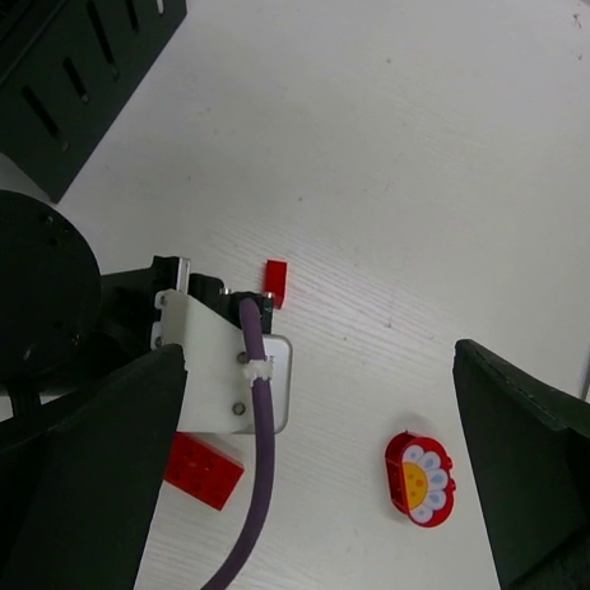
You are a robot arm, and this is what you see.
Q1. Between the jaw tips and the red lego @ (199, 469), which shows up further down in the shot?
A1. The red lego @ (199, 469) is further down in the shot.

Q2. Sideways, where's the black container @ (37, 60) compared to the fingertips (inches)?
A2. My estimate is 5.9 in left.

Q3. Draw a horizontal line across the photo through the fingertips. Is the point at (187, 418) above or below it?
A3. The point at (187, 418) appears below the fingertips in the photo.

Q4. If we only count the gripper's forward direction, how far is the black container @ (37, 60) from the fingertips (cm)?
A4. 17.7 cm ahead.

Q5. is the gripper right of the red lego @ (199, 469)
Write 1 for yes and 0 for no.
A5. 1

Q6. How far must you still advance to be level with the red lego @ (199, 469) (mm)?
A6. 42 mm along the approach axis.

